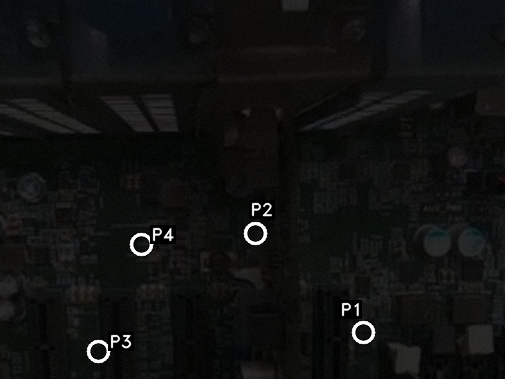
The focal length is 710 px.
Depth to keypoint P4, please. 201 mm or so.
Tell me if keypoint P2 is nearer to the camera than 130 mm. no
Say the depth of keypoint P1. It's 206 mm away.
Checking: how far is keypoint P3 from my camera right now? Keypoint P3 sits about 200 mm away.
